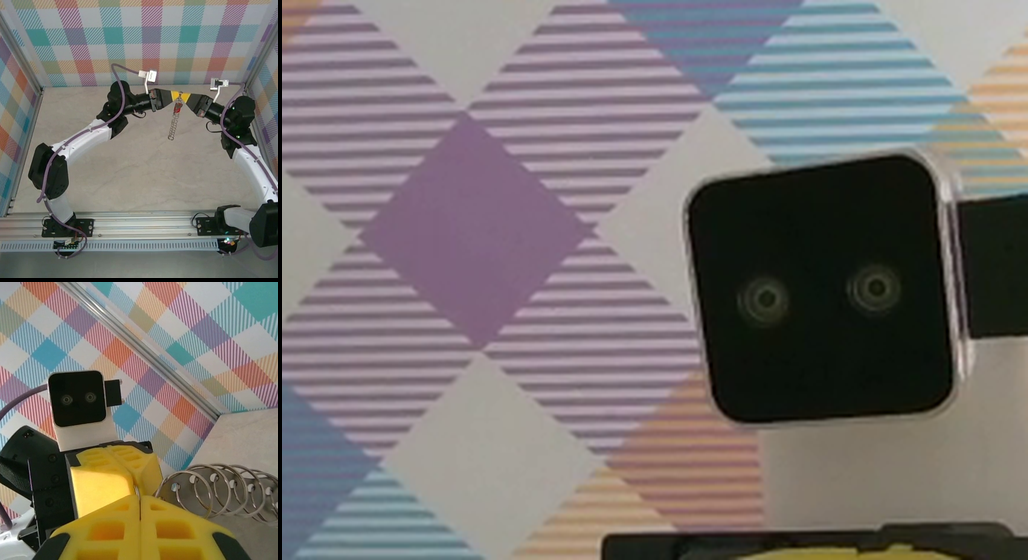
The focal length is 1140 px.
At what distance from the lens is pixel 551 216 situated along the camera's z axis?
0.596 m

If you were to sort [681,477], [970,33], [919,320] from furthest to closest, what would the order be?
[681,477], [970,33], [919,320]

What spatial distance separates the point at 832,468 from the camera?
189 mm

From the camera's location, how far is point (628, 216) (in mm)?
593

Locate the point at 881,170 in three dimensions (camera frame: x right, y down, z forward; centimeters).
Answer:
(3.5, -1.7, 17.8)

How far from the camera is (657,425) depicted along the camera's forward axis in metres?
0.607

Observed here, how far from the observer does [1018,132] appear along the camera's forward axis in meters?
0.571

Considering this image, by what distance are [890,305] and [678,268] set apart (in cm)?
41.8

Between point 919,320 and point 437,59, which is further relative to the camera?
point 437,59

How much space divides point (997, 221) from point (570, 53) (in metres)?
0.429

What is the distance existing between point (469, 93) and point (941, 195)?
444 mm

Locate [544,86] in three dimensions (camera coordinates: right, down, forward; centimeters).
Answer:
(-5.5, -9.6, 58.7)

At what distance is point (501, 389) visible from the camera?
24.02 inches

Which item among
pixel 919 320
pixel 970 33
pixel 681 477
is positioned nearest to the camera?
pixel 919 320

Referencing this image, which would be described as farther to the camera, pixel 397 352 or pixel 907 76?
pixel 397 352

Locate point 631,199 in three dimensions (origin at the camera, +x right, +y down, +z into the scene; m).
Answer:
(-0.012, -0.040, 0.592)

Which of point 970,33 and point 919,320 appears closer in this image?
point 919,320

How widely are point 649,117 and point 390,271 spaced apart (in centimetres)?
15.8

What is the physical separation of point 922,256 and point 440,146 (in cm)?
45.0

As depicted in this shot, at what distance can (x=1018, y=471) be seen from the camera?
0.596 feet

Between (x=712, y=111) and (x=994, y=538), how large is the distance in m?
0.447

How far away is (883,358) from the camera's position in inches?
7.03

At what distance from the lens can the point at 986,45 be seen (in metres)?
0.567
